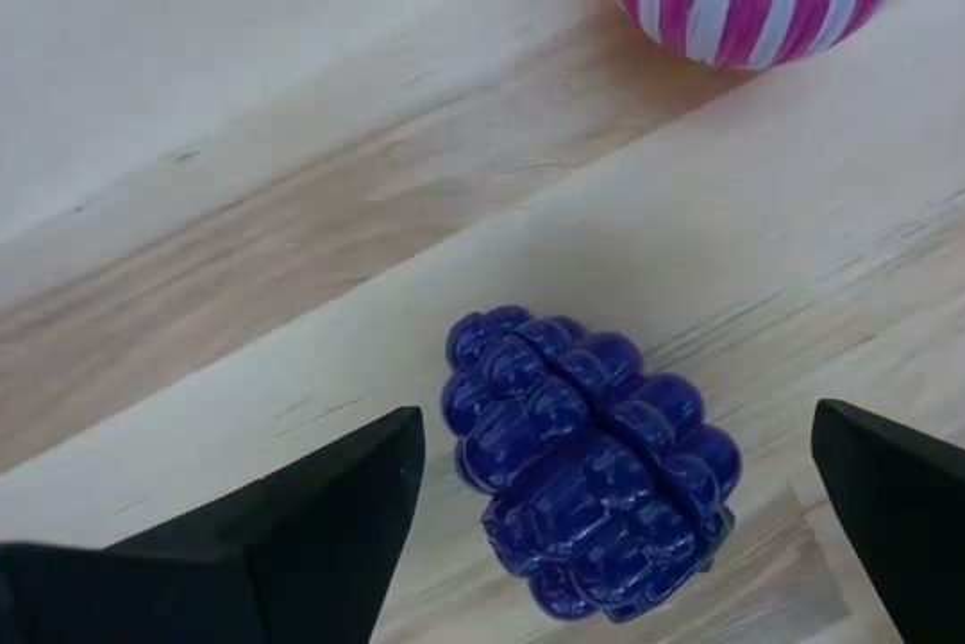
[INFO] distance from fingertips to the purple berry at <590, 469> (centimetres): 1.5
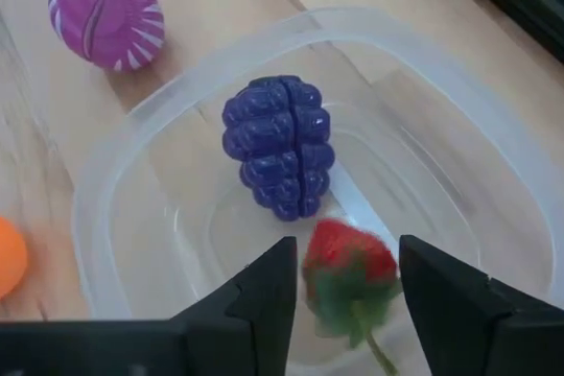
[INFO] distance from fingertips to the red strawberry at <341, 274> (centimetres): 1.1
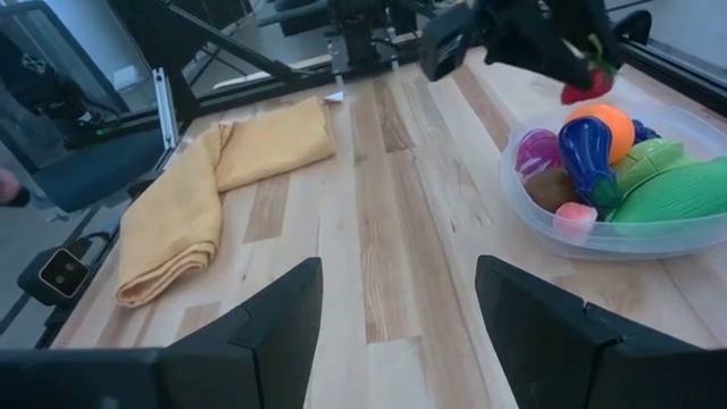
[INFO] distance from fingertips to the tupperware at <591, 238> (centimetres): 21.7
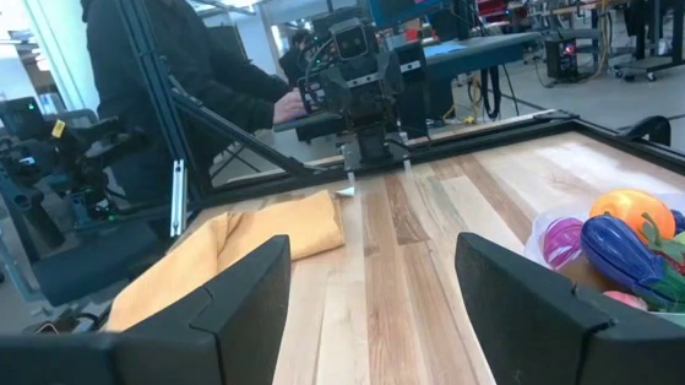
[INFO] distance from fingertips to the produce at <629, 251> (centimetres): 23.8
